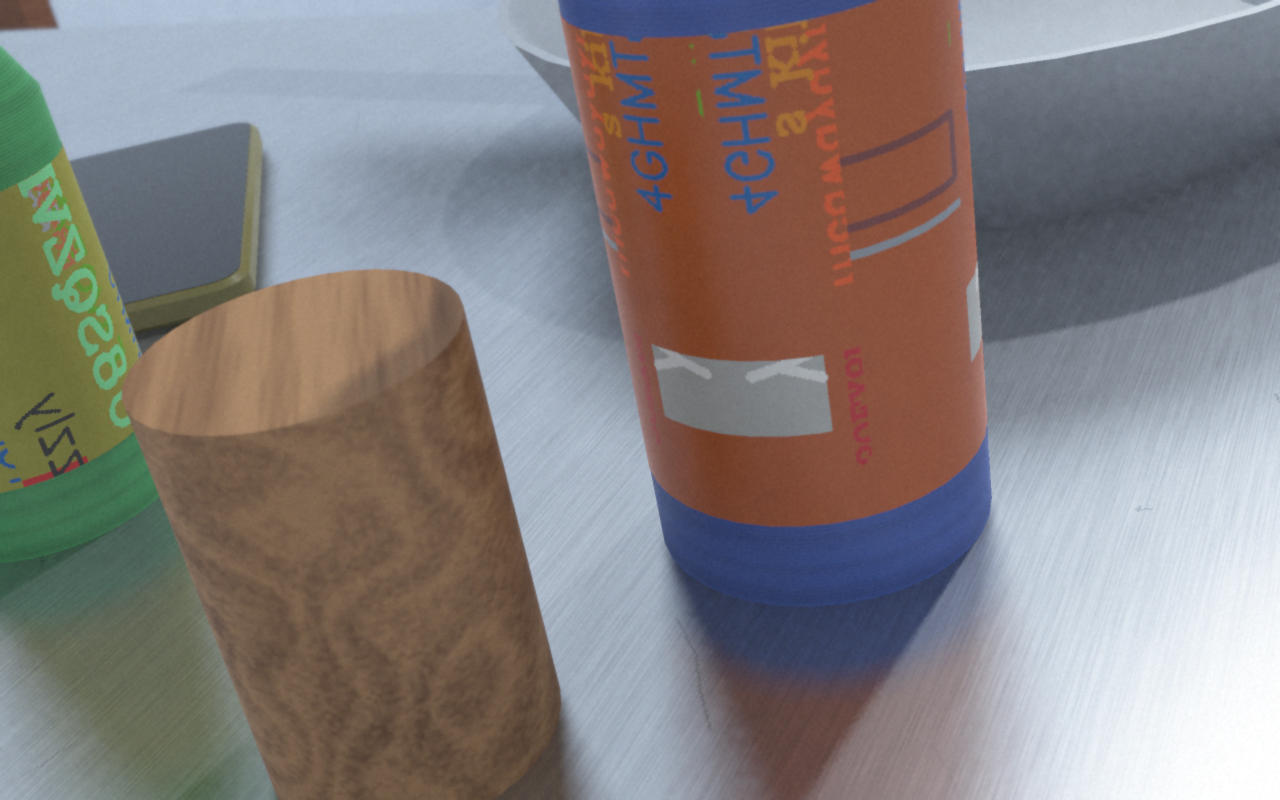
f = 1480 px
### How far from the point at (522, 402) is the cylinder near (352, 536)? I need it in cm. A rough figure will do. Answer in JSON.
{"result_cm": 12}

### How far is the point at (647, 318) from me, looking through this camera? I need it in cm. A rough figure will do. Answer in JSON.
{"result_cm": 21}

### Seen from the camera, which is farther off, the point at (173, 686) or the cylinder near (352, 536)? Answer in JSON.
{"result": "point at (173, 686)"}

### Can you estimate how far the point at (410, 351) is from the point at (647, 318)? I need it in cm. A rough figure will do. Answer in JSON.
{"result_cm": 5}

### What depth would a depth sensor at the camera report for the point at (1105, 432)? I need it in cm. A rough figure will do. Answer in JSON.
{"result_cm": 25}

